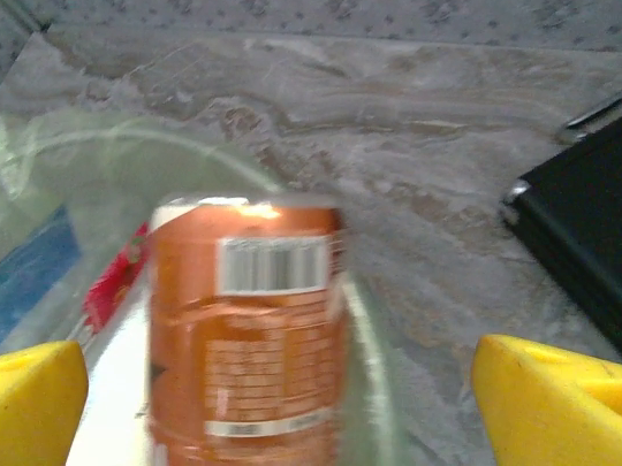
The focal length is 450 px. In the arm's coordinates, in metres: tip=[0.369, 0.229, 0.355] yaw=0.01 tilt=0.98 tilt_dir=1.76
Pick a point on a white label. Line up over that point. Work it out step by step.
White label: pixel (274, 425)
Where the gripper would land: (310, 378)
Error right in the image ≈ -0.010 m
Error up in the image ≈ -0.011 m
Image right, in the arm's axes = (cos(yaw), sin(yaw)) = (cos(0.01), sin(0.01)) = (1.000, 0.010)
Image up, in the arm's axes = (-sin(yaw), cos(yaw)) = (-0.010, 1.000)
Move = error right × image right + error up × image up = -0.010 × (1.000, 0.010) + (-0.011) × (-0.010, 1.000) = (-0.010, -0.011) m
New position = tip + move = (0.369, 0.229) + (-0.010, -0.011) = (0.359, 0.218) m
Length of the move = √((-0.010)² + (-0.011)²) = 0.015 m
Already lined up (within 0.02 m)? 0.015 < 0.02, so yes
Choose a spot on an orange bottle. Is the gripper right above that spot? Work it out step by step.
Orange bottle: pixel (248, 315)
Where the gripper would land: (310, 378)
Error right in the image ≈ -0.013 m
Error up in the image ≈ 0.014 m
Image right, in the arm's axes = (cos(yaw), sin(yaw)) = (cos(0.01), sin(0.01)) = (1.000, 0.010)
Image up, in the arm's axes = (-sin(yaw), cos(yaw)) = (-0.010, 1.000)
Move = error right × image right + error up × image up = -0.013 × (1.000, 0.010) + 0.014 × (-0.010, 1.000) = (-0.013, 0.014) m
New position = tip + move = (0.369, 0.229) + (-0.013, 0.014) = (0.356, 0.243) m
Length of the move = √((-0.013)² + 0.014²) = 0.019 m
Lined up (within 0.02 m)? 0.019 < 0.02, so yes
